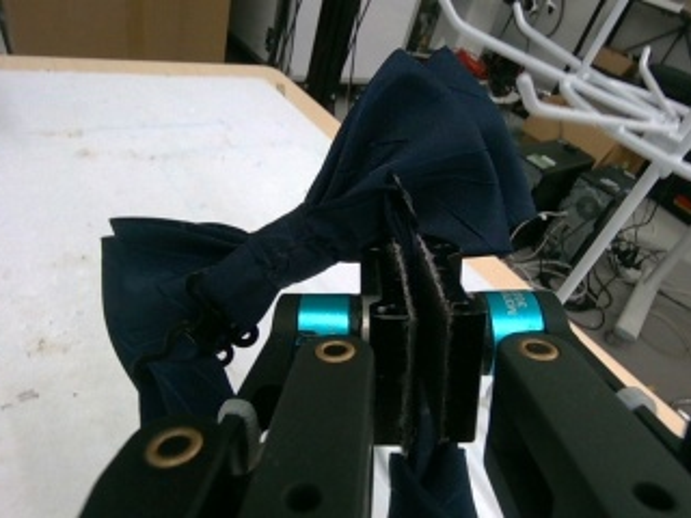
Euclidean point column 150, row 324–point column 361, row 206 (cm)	7.4
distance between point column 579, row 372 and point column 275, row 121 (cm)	54.5
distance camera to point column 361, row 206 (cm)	12.2
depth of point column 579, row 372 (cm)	6.4
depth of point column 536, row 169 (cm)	145.9
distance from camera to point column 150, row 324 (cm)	14.2
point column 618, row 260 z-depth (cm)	188.9
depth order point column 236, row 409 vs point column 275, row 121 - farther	point column 275, row 121
